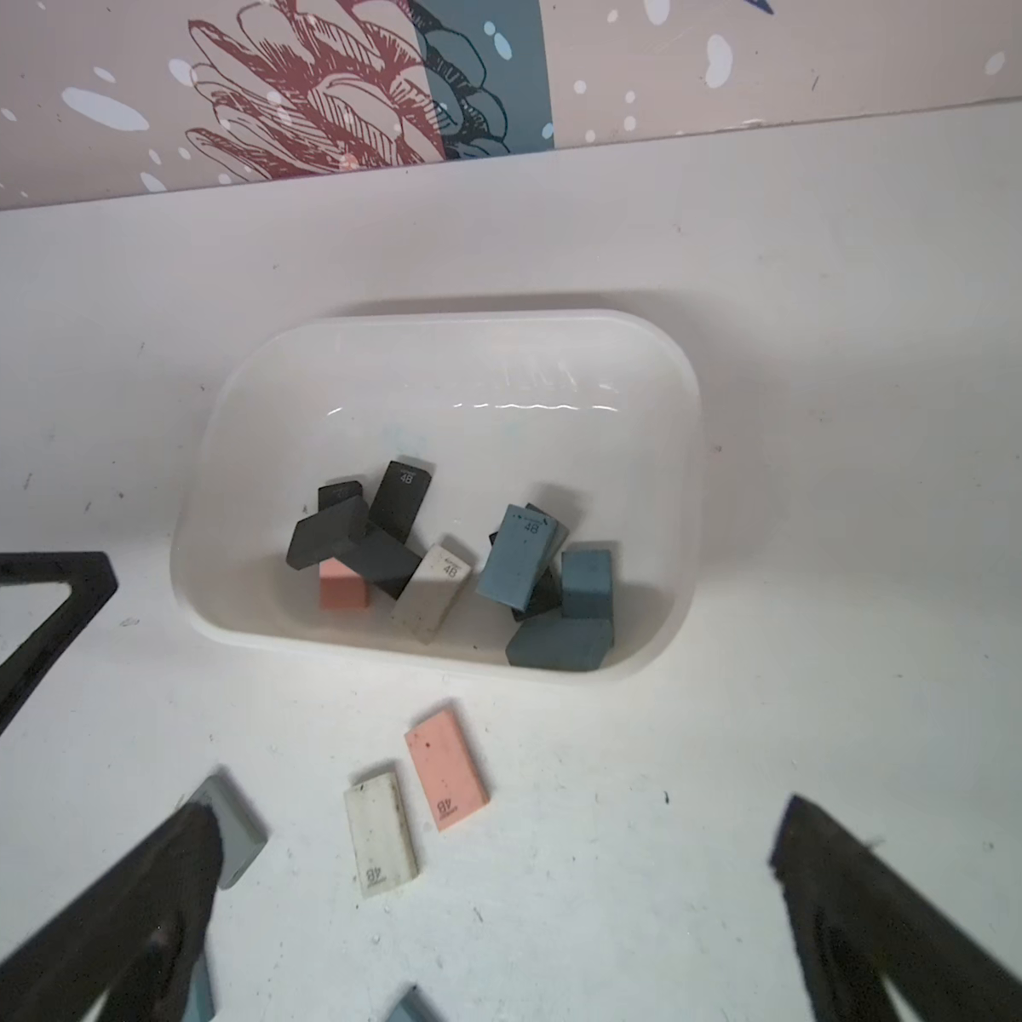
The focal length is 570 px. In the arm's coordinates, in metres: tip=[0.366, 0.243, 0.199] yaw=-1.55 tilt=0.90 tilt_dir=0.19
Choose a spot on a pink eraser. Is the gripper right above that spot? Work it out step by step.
Pink eraser: at (454, 789)
Where the gripper would land: (582, 800)
Gap right in the image ≈ -0.058 m
Gap up in the image ≈ 0.003 m
Image right, in the arm's axes = (cos(yaw), sin(yaw)) = (cos(-1.55), sin(-1.55)) = (0.021, -1.000)
Image up, in the arm's axes = (-sin(yaw), cos(yaw)) = (1.000, 0.021)
Move = gap right × image right + gap up × image up = -0.058 × (0.021, -1.000) + 0.003 × (1.000, 0.021) = (0.002, 0.058) m
New position = tip + move = (0.366, 0.243) + (0.002, 0.058) = (0.368, 0.301) m
Length of the move = √(0.002² + 0.058²) = 0.058 m
Lined up (within 0.02 m)? 0.058 ≥ 0.02, so no
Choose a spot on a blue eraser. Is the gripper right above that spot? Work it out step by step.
Blue eraser: at (517, 562)
Where the gripper would land: (582, 800)
Gap right in the image ≈ -0.022 m
Gap up in the image ≈ 0.095 m
Image right, in the arm's axes = (cos(yaw), sin(yaw)) = (cos(-1.55), sin(-1.55)) = (0.021, -1.000)
Image up, in the arm's axes = (-sin(yaw), cos(yaw)) = (1.000, 0.021)
Move = gap right × image right + gap up × image up = -0.022 × (0.021, -1.000) + 0.095 × (1.000, 0.021) = (0.095, 0.024) m
New position = tip + move = (0.366, 0.243) + (0.095, 0.024) = (0.461, 0.267) m
Length of the move = √(0.095² + 0.024²) = 0.098 m
Lined up (within 0.02 m)? 0.098 ≥ 0.02, so no
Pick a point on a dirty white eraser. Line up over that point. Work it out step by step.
Dirty white eraser: at (386, 864)
Where the gripper would land: (582, 800)
Gap right in the image ≈ -0.089 m
Gap up in the image ≈ -0.026 m
Image right, in the arm's axes = (cos(yaw), sin(yaw)) = (cos(-1.55), sin(-1.55)) = (0.021, -1.000)
Image up, in the arm's axes = (-sin(yaw), cos(yaw)) = (1.000, 0.021)
Move = gap right × image right + gap up × image up = -0.089 × (0.021, -1.000) + (-0.026) × (1.000, 0.021) = (-0.028, 0.088) m
New position = tip + move = (0.366, 0.243) + (-0.028, 0.088) = (0.338, 0.331) m
Length of the move = √((-0.028)² + 0.088²) = 0.092 m
Already lined up (within 0.02 m)? 0.092 ≥ 0.02, so no
